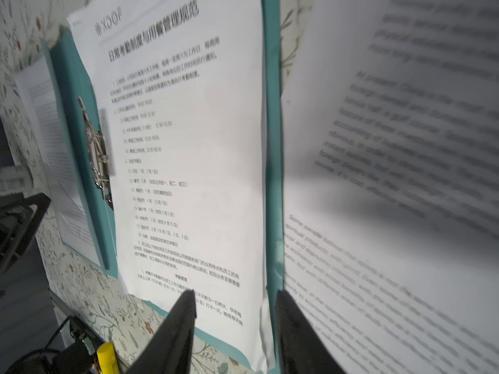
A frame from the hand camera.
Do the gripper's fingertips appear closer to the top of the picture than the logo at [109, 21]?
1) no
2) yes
1
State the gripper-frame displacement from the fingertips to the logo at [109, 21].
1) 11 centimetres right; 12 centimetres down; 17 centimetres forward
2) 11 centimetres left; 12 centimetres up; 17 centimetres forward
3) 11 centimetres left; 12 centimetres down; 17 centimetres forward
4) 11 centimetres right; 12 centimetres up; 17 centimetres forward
2
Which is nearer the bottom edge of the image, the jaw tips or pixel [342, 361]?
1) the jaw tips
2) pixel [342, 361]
2
